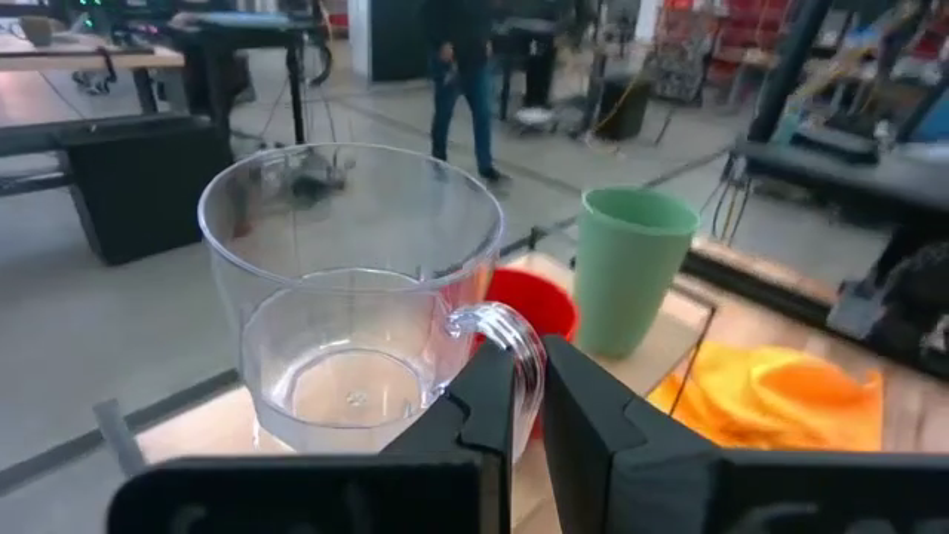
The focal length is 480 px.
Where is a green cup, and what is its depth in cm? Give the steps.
Pixel: (647, 209)
Edge pixels: (617, 357), (644, 190)
Apparent size = sqrt((644 - 617)^2 + (357 - 190)^2) = 169 px
True size ≈ 13.9 cm
Depth = focal length * true size / apparent size = 480 * 13.9 / 169 = 39.5 cm
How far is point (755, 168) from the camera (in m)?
1.14
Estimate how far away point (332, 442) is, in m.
0.14
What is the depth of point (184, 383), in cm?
152.1
